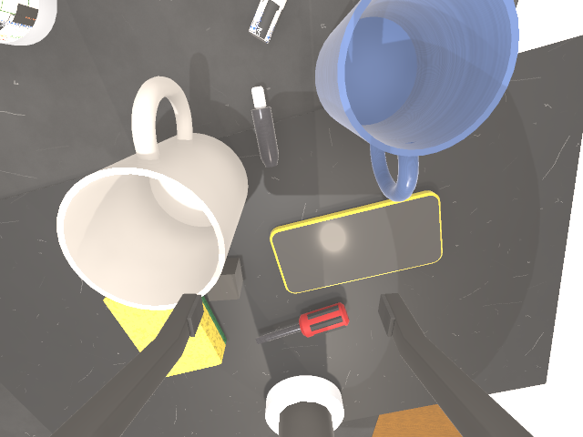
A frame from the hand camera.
the phone @ column 359, row 242 distance from lens:
9.9 inches.
sensor-to-block @ column 228, row 281 distance:
9.6 inches.
3D dist the phone @ column 359, row 242 to the screwdriver @ column 313, row 322:
3.5 inches.
Distance (the block @ column 228, row 281, the plug @ column 264, row 128):
5.0 inches.
farther object (the screwdriver @ column 313, row 322 | the mug @ column 150, row 218):
The screwdriver.
